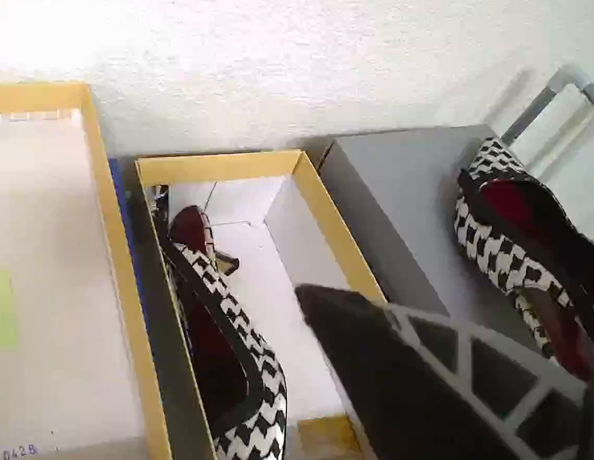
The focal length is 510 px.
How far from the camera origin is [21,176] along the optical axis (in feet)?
1.034

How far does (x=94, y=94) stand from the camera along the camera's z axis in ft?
1.223

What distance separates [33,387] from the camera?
9.65 inches

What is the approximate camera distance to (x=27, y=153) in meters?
0.328

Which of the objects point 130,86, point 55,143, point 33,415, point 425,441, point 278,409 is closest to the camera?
point 425,441

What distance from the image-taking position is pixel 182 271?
1.133 ft

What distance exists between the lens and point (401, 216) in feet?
1.299

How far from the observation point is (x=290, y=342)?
0.437 metres

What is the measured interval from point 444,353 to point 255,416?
0.232m

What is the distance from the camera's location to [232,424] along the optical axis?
0.297 meters

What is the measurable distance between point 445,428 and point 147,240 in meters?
0.295

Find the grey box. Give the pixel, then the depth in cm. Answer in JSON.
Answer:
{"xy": [393, 208], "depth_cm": 39.8}

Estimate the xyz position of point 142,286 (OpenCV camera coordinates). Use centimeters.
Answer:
(-10.1, 4.1, 33.8)

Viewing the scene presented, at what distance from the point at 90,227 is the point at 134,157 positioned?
157mm

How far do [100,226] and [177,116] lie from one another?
6.00 inches

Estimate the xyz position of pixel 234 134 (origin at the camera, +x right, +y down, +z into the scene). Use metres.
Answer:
(-0.053, -0.088, 0.476)

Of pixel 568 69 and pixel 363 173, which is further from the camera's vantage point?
pixel 568 69
